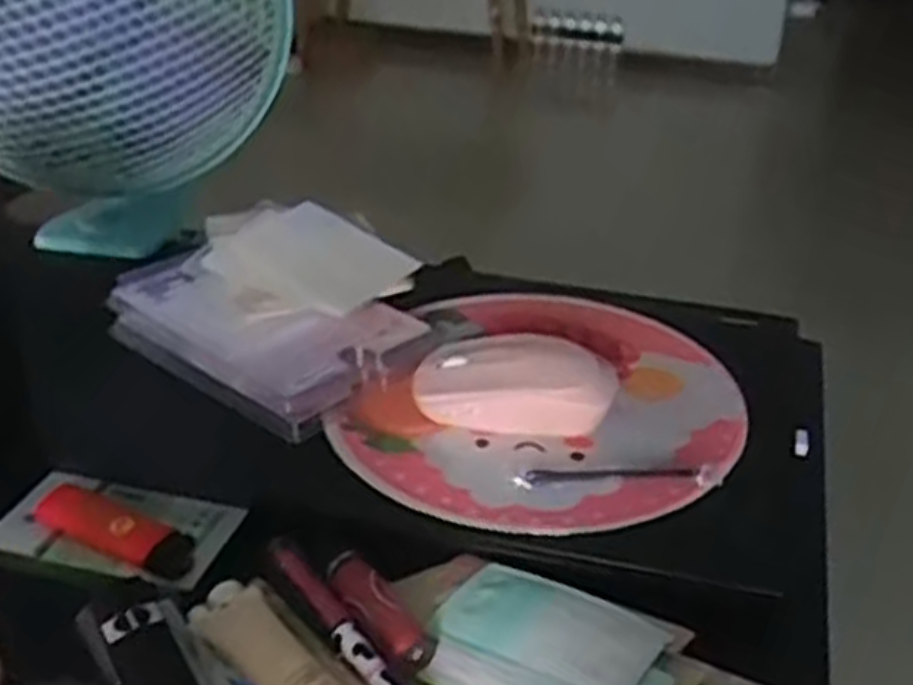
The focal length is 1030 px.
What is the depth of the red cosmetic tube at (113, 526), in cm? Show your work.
Edges: (43, 497), (193, 565)
Real size ≈ 7.1 cm
Size in the image = √((193 − 43)² + (565 − 497)²) = 165 px
Distance from the camera = focal length × real size / size in the image = 1030 × 7.1 / 165 = 44.3 cm
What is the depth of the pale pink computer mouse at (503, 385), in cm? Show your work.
Edges: (412, 381), (619, 388)
Real size ≈ 10.3 cm
Size in the image = √((619 − 412)² + (388 − 381)²) = 207 px
Distance from the camera = focal length × real size / size in the image = 1030 × 10.3 / 207 = 51.3 cm
